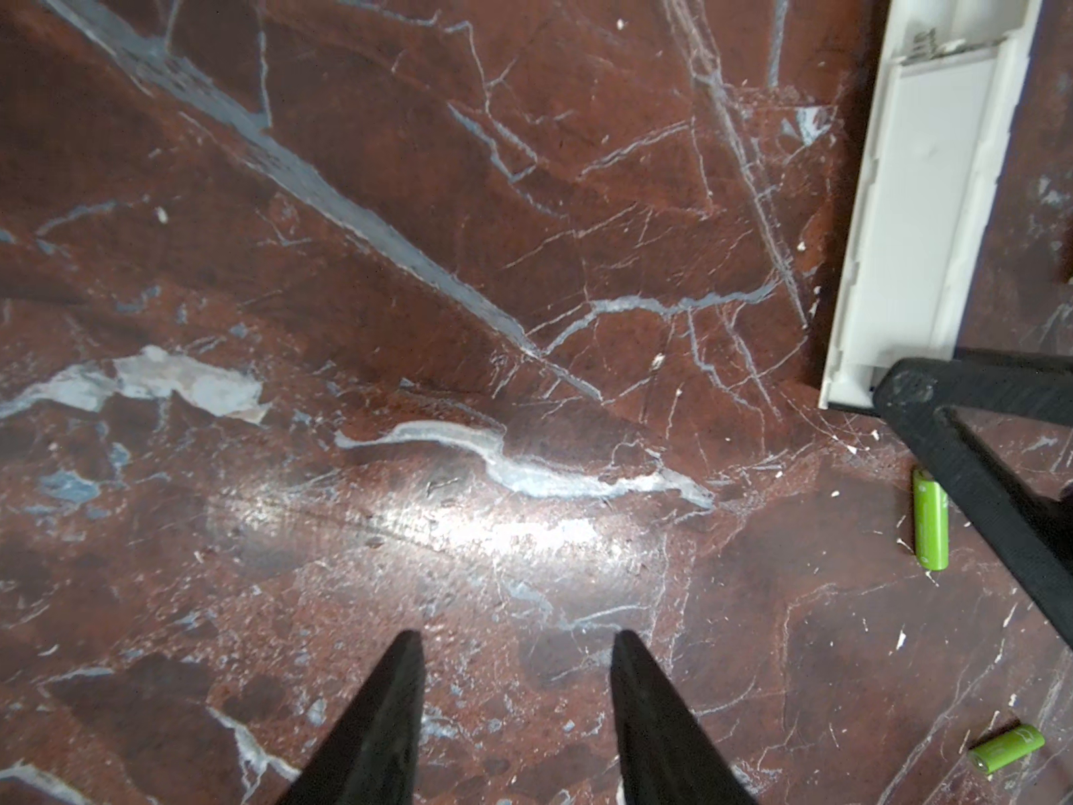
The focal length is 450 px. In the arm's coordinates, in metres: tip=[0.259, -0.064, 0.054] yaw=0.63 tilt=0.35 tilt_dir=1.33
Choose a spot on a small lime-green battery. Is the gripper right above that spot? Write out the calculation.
Small lime-green battery: at (1019, 742)
Spot straight below the gripper: (472, 537)
Error right in the image ≈ 0.304 m
Error up in the image ≈ -0.162 m
Image right, in the arm's axes = (cos(yaw), sin(yaw)) = (cos(0.63), sin(0.63)) = (0.808, 0.589)
Image up, in the arm's axes = (-sin(yaw), cos(yaw)) = (-0.589, 0.808)
Move = error right · image right + error up · image up = 0.304 · (0.808, 0.589) + (-0.162) · (-0.589, 0.808) = (0.341, 0.048) m
New position = tip + move = (0.259, -0.064) + (0.341, 0.048) = (0.600, -0.016) m
Length of the move = √(0.341² + 0.048²) = 0.344 m
Lined up (within 0.02 m)? 0.344 ≥ 0.02, so no
